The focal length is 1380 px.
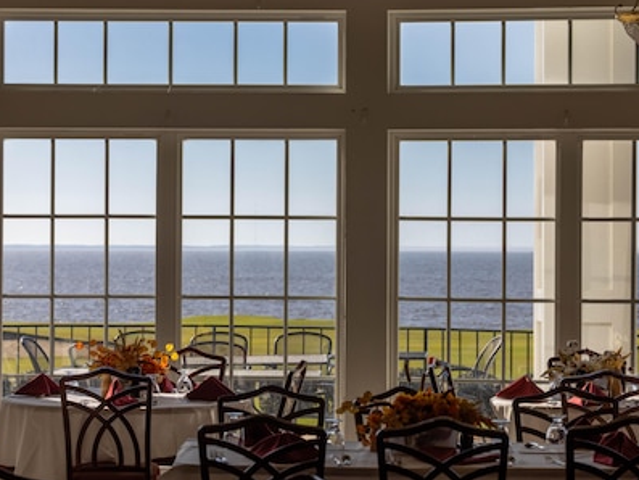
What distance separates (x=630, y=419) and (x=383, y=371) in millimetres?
3945

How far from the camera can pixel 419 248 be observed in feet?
30.8

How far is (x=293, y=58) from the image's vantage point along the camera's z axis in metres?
9.30

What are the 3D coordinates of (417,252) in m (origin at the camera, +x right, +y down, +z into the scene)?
(0.66, 0.08, 9.34)

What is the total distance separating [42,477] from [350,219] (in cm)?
280

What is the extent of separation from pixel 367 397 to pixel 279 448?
1.05 metres

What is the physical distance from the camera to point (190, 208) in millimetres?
9295

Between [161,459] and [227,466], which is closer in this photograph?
[227,466]

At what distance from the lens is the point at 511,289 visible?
9.33 m

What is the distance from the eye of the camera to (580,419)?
6.05 meters

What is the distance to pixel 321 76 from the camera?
30.5ft

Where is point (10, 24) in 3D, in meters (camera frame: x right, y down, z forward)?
(-2.09, -1.46, 9.26)

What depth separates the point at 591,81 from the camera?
9261 mm

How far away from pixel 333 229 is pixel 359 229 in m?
0.23

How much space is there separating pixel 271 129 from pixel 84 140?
4.17ft

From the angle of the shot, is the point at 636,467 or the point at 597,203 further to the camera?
the point at 597,203

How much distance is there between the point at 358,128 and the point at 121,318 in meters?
2.07

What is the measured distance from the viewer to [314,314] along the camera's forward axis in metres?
9.33

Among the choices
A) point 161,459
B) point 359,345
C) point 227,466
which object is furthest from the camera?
point 359,345

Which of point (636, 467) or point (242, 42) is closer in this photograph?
point (636, 467)

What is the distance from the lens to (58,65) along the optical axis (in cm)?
927

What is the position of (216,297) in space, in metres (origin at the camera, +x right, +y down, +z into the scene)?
(-0.70, 0.39, 9.37)

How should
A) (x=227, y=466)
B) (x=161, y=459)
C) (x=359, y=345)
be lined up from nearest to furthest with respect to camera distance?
(x=227, y=466)
(x=161, y=459)
(x=359, y=345)
